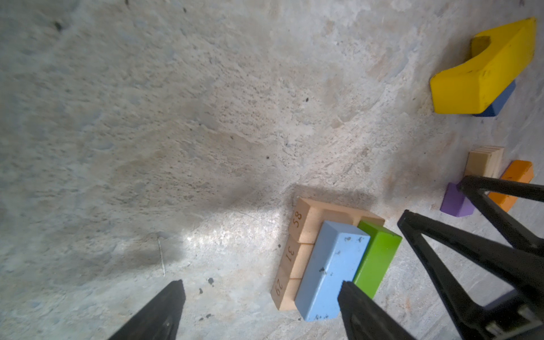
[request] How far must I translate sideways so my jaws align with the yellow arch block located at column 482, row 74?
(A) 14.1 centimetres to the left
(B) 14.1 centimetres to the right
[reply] B
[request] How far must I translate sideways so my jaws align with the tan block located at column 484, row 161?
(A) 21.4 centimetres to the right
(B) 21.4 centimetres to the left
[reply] A
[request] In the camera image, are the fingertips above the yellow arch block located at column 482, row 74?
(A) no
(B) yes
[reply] A
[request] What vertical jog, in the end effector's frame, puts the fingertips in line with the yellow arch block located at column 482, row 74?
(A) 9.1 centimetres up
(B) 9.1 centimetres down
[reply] A
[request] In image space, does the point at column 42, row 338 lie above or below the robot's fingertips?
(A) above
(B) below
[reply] B
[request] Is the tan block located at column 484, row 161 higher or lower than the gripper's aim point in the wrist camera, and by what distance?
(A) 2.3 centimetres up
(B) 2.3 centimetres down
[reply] A
